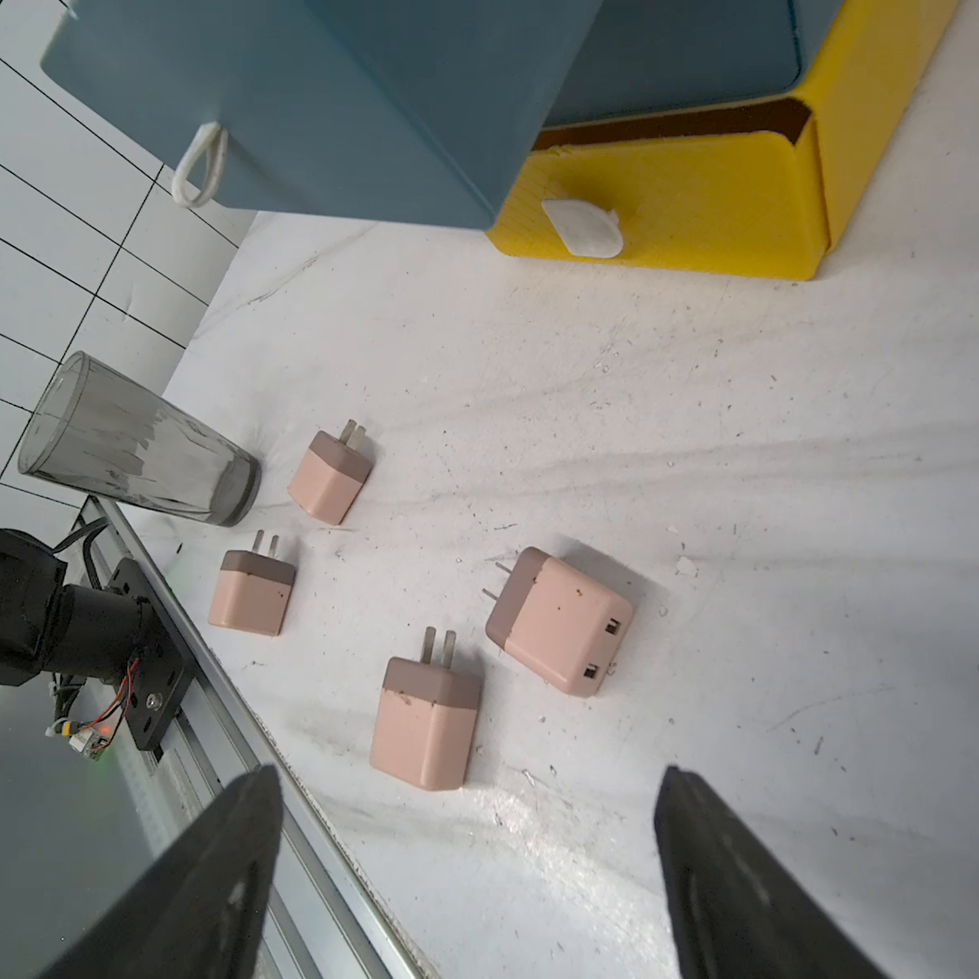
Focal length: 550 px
Moving straight along its axis, the tool tip reaches the level of the yellow box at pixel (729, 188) after 6 in.
The off-center distance of the yellow box from the gripper centerline is 4 in right.
To line the gripper up with the yellow box in its own frame, it must move 4 in up.
